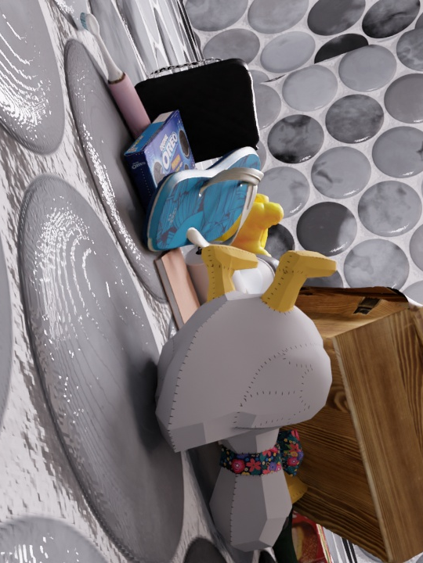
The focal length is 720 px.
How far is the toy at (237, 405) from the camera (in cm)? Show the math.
Opposite edges: (318, 253), (225, 541)
Real size parallel to the image plane ~ 25.6 cm
Size in pixels = sqrt((318 - 225)**2 + (541 - 253)**2) = 303 px
Depth = focal length * real size / size in pixels = 720 * 25.6 / 303 = 60.8 cm
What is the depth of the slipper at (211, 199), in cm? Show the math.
Opposite edges: (147, 218), (263, 177)
Real size parallel to the image plane ~ 13.9 cm
Size in pixels = sqrt((263 - 147)**2 + (218 - 177)**2) = 123 px
Depth = focal length * real size / size in pixels = 720 * 13.9 / 123 = 81.4 cm
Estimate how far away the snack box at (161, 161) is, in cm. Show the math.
Opposite edges: (177, 110), (144, 209)
Real size parallel to the image plane ~ 11.8 cm
Size in pixels = sqrt((177 - 144)**2 + (209 - 110)**2) = 104 px
Depth = focal length * real size / size in pixels = 720 * 11.8 / 104 = 81.7 cm
